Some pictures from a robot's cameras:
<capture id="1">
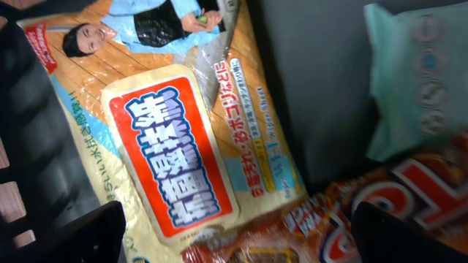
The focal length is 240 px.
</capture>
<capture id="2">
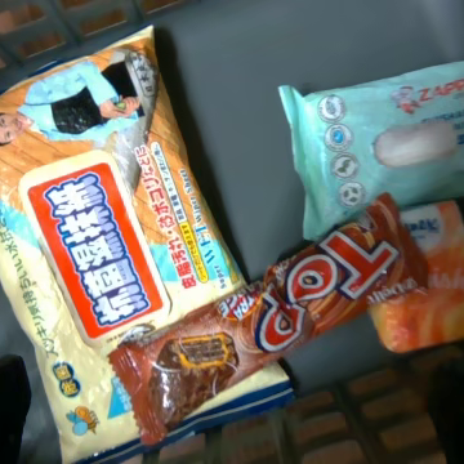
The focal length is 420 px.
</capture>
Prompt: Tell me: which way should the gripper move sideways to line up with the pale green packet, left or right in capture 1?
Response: right

